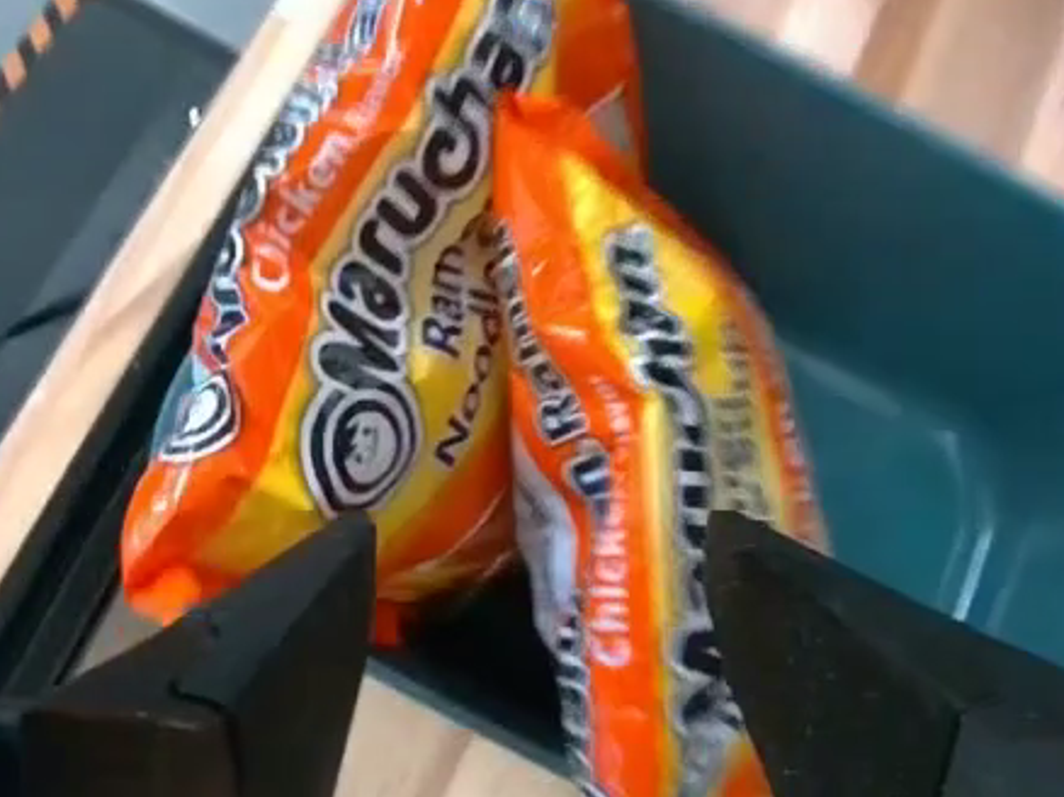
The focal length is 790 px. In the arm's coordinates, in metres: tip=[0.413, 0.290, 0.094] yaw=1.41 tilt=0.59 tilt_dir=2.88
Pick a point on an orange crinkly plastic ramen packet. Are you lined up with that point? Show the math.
Orange crinkly plastic ramen packet: pixel (654, 431)
Spot straight below the gripper: (539, 553)
Error right in the picture ~ 0.017 m
Error up in the picture ~ 0.017 m
Picture right, in the arm's axes = (cos(yaw), sin(yaw)) = (cos(1.41), sin(1.41)) = (0.160, 0.987)
Picture up, in the arm's axes = (-sin(yaw), cos(yaw)) = (-0.987, 0.160)
Move = error right * picture right + error up * picture up = 0.017 * (0.160, 0.987) + 0.017 * (-0.987, 0.160) = (-0.014, 0.019) m
Target = tip + move = (0.413, 0.290) + (-0.014, 0.019) = (0.399, 0.309) m
Length of the move = sqrt((-0.014)**2 + 0.019**2) = 0.024 m
Lined up (within 0.02 m)? 0.024 >= 0.02, so no
